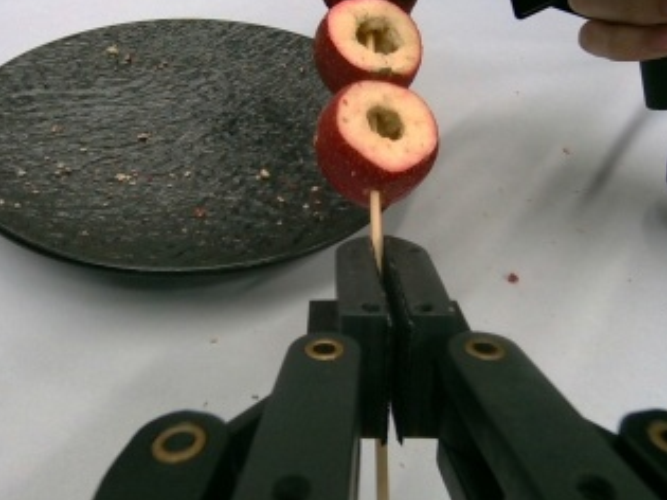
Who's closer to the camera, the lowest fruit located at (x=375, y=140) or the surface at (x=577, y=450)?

The surface at (x=577, y=450).

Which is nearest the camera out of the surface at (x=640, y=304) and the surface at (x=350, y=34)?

The surface at (x=350, y=34).

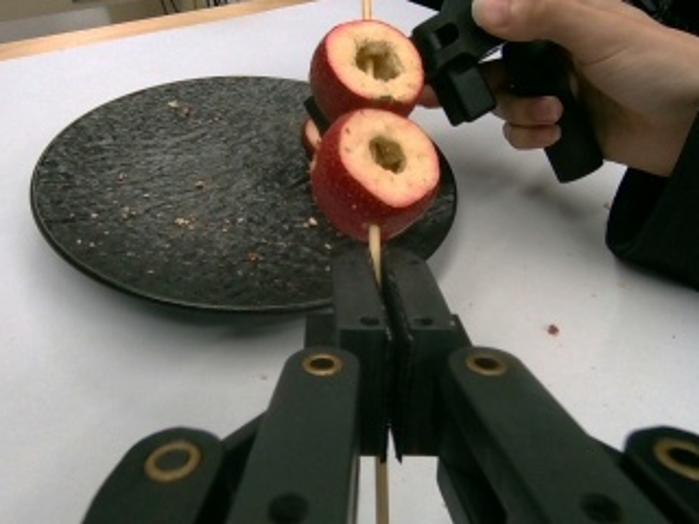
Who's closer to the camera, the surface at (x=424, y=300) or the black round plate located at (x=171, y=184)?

The surface at (x=424, y=300).

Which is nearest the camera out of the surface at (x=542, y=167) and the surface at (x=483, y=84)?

The surface at (x=483, y=84).

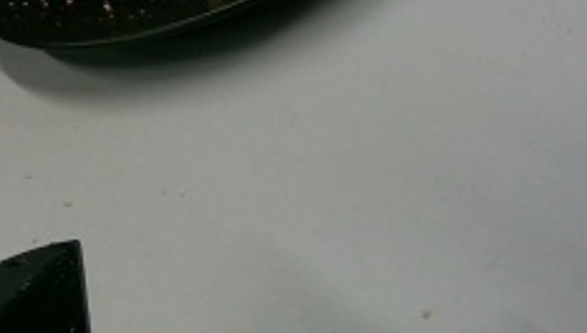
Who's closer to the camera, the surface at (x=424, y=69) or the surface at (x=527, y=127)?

The surface at (x=527, y=127).

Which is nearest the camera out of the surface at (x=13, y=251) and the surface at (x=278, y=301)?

The surface at (x=278, y=301).

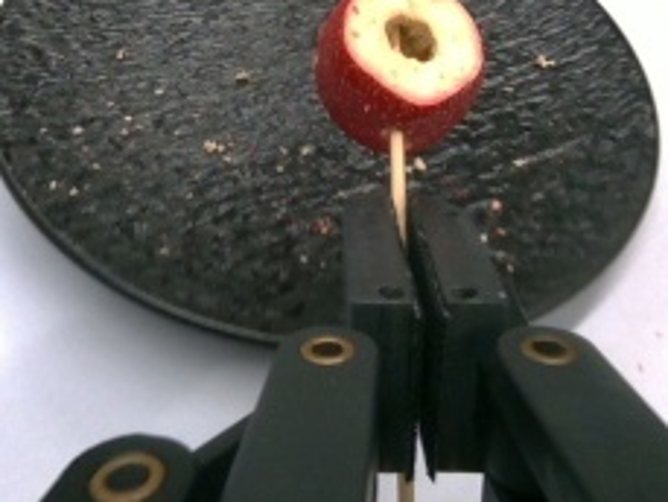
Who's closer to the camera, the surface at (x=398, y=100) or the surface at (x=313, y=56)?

The surface at (x=398, y=100).

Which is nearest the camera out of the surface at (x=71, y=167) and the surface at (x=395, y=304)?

The surface at (x=395, y=304).

